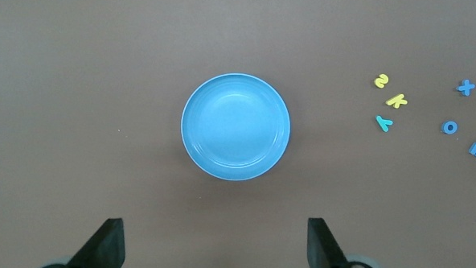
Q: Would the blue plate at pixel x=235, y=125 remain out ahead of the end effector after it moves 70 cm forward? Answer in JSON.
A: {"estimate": false}
